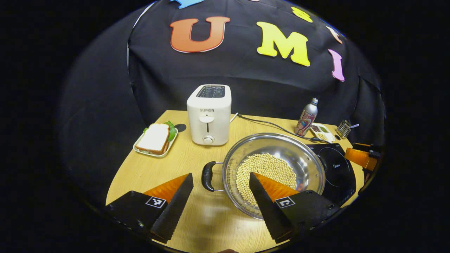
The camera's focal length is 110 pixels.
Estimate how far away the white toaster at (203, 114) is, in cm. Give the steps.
True size: about 10.4 cm
Endpoints: (188, 114), (230, 114)
Size in the image = 230 - 188 = 42 px
Distance = focal length * true size / size in the image = 110 * 10.4 / 42 = 27.2 cm
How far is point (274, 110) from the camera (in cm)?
60.5
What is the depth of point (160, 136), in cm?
29.4
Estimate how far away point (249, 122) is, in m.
0.452
